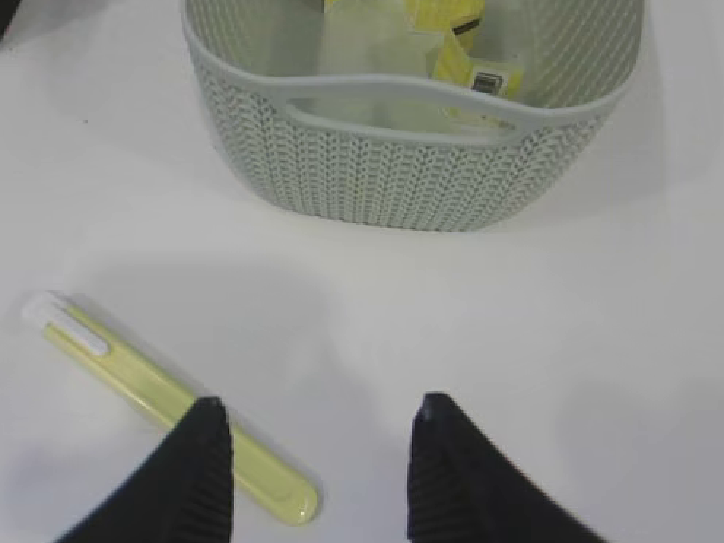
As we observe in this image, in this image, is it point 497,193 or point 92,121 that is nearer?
point 497,193

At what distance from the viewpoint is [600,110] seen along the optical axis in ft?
0.708

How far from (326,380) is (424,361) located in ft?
0.124

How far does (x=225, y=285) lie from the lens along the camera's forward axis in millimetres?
282

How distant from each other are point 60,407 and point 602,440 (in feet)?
0.638

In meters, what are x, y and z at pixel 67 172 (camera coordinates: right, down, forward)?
(-0.126, -0.042, 0.303)

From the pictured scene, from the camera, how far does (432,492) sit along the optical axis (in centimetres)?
10.1

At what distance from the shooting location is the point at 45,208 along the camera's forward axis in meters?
0.294

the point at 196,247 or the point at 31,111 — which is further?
the point at 31,111

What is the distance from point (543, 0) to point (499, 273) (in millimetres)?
146

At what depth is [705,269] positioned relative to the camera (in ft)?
0.988

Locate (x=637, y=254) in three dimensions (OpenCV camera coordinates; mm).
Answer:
(113, -7, 302)

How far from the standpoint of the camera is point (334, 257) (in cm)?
29.2

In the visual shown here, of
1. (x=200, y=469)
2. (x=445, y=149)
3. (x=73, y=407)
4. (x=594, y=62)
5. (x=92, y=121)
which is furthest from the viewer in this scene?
(x=92, y=121)

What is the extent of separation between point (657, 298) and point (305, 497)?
0.160 m

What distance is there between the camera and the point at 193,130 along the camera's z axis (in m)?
0.318

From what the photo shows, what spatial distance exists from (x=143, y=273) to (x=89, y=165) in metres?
0.060

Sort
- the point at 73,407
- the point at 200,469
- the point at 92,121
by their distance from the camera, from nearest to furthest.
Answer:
the point at 200,469 < the point at 73,407 < the point at 92,121

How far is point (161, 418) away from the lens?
9.83 inches

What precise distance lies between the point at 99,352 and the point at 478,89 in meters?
0.187

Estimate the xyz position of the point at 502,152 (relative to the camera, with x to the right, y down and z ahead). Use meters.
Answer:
(0.045, -0.038, 0.232)

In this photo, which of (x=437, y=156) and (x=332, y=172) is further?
(x=332, y=172)

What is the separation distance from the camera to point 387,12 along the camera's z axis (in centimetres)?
35.5
